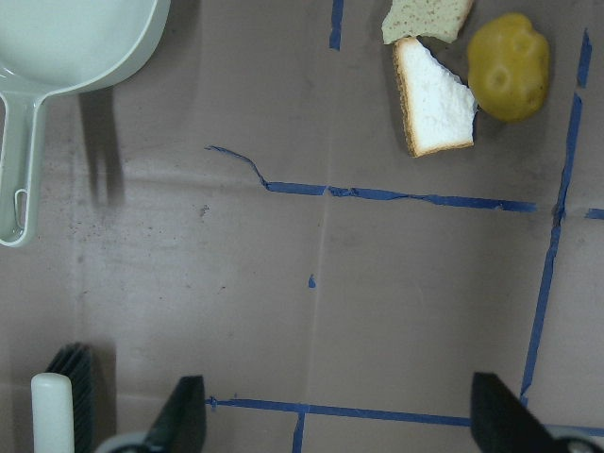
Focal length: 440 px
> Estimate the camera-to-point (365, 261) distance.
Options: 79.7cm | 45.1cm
45.1cm
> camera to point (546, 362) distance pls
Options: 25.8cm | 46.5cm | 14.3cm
46.5cm
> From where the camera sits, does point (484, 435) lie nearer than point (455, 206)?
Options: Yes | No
Yes
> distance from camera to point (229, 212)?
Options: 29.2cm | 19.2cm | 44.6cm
44.6cm
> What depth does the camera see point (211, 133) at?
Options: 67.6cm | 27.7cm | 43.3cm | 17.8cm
43.3cm
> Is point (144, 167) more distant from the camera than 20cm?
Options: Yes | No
Yes
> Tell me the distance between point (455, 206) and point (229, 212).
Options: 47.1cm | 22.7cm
22.7cm
